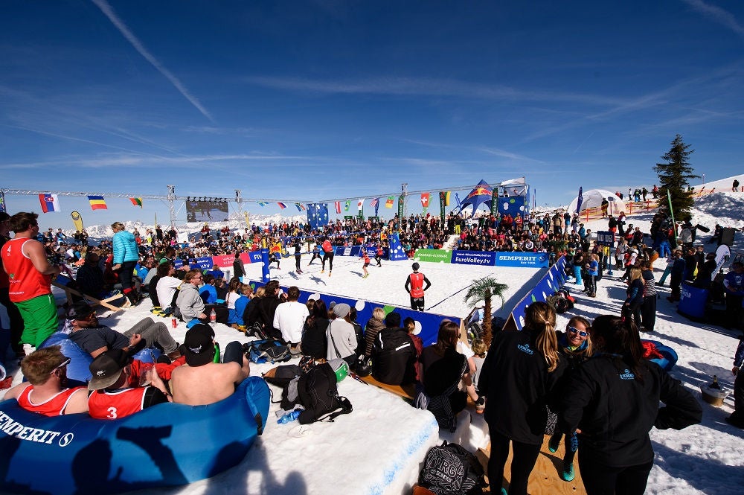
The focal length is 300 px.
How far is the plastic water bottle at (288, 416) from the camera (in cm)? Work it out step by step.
Edges: (277, 421), (301, 412)
Actual span ~ 30.9 cm
Span in pixels = sqrt((301 - 277)**2 + (421 - 412)**2) = 26 px
Distance from the camera = focal length * actual span / span in pixels = 300 * 30.9 / 26 = 356.5 cm
